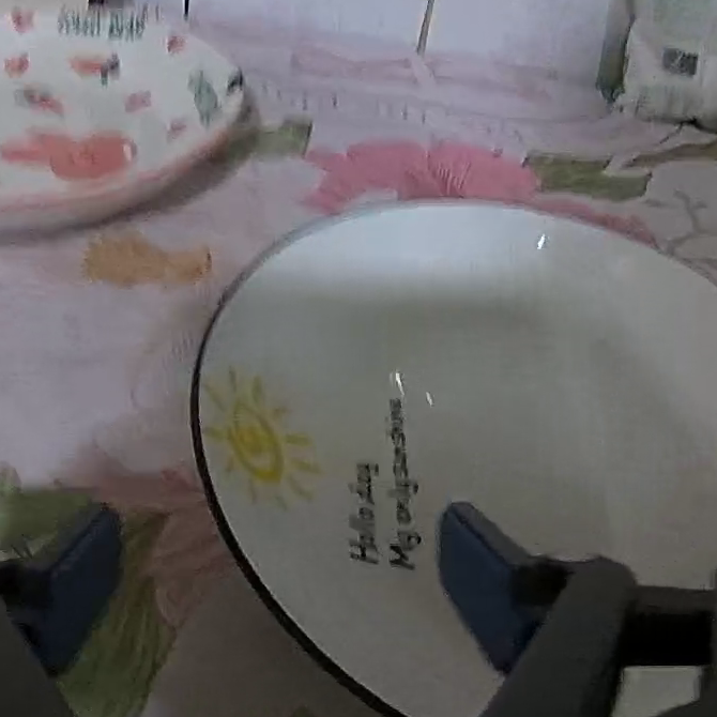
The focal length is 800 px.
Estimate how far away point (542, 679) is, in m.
0.071
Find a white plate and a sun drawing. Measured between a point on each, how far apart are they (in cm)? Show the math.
White plate: pixel (28, 118), depth ≈ 34.4 cm
Sun drawing: pixel (277, 461), depth ≈ 19.5 cm
Offset in the image plane ≈ 17.1 cm
Depth offset = 34.4 - 19.5 = 14.9 cm
Total distance = √(offset in the image plane² + depth offset²) = √(17.1² + 14.9²) = 22.7 cm
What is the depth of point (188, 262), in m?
0.279
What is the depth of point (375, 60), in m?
0.457
